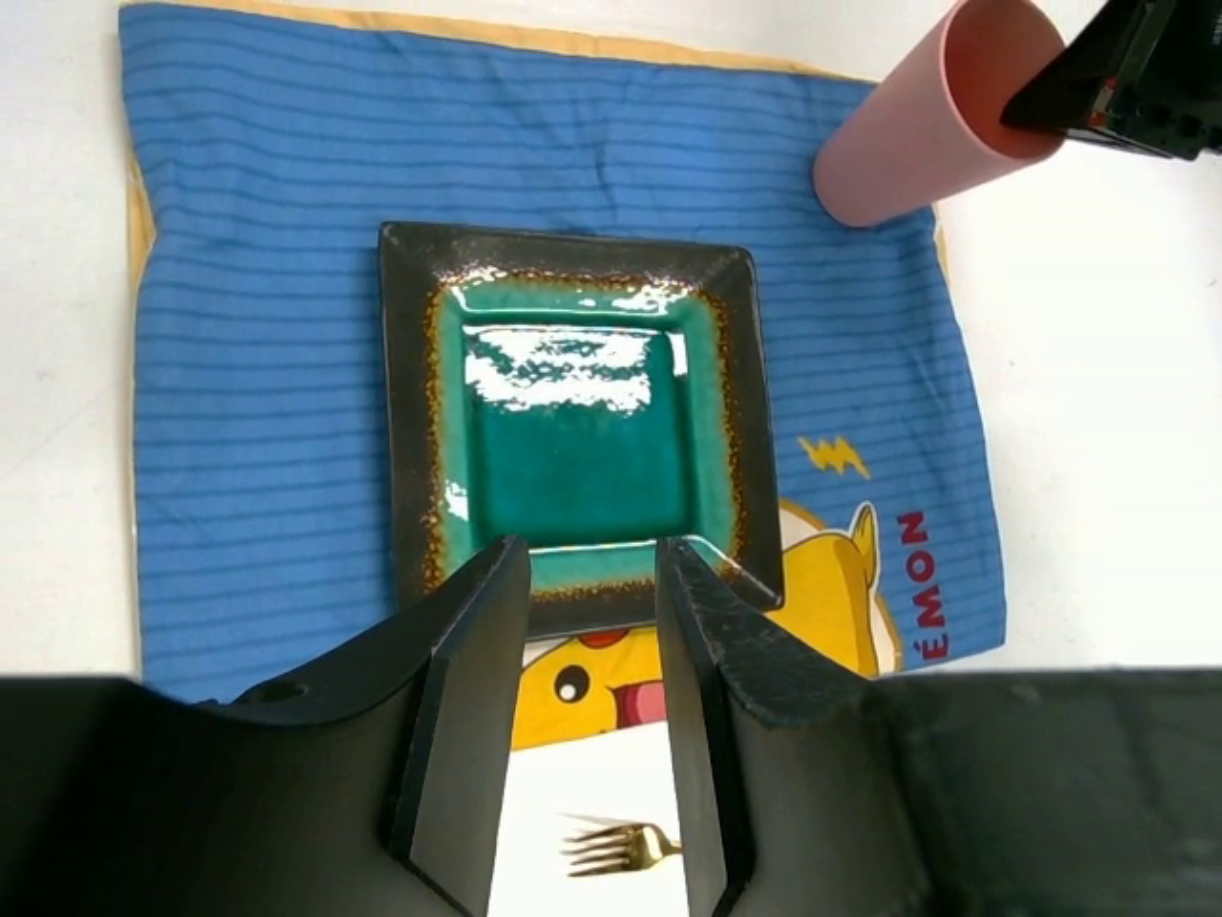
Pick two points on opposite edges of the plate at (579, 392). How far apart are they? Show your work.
Physical span ≈ 20.3 cm
Edge pixels: (572, 238), (591, 629)
Span in pixels = √((591 − 572)² + (629 − 238)²) = 391 px
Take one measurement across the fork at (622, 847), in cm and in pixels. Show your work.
Physical span ≈ 2.4 cm
Edge pixels: (619, 823), (625, 870)
Span in pixels = √((625 − 619)² + (870 − 823)²) = 47 px
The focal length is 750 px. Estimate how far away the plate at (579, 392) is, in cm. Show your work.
Depth = focal length × physical span / span in pixels = 750 × 20.3 / 391 = 38.9 cm
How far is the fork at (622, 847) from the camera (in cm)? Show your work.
Depth = focal length × physical span / span in pixels = 750 × 2.4 / 47 = 38.3 cm
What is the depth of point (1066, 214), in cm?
55.3
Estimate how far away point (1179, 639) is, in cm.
53.8
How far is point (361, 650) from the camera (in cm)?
8.8
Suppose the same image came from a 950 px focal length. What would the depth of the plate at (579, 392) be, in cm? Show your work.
Depth = focal length × physical span / span in pixels = 950 × 20.3 / 391 = 49.3 cm
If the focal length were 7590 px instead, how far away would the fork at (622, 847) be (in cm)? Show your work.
Depth = focal length × physical span / span in pixels = 7590 × 2.4 / 47 = 387.6 cm
